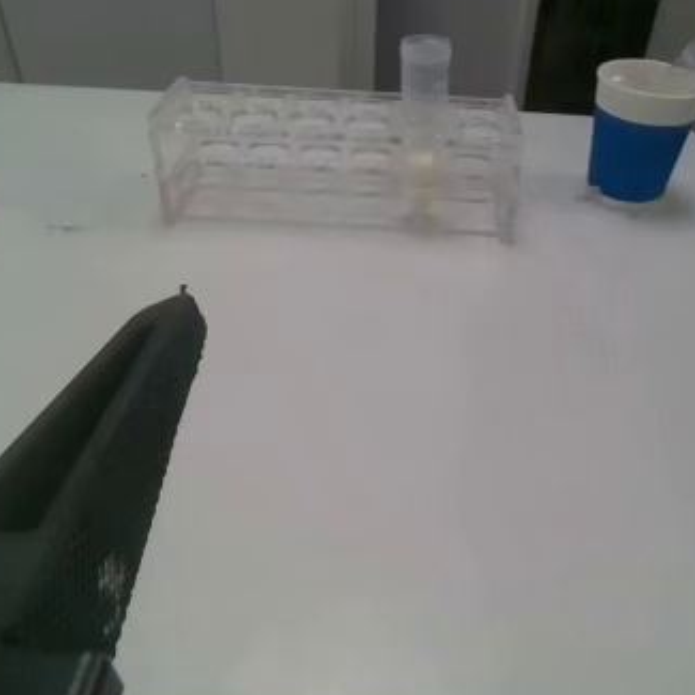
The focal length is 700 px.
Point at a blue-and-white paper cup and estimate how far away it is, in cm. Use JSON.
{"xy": [651, 93], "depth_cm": 46.0}
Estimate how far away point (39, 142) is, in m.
0.56
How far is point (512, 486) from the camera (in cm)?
31.6
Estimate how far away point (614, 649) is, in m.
0.26
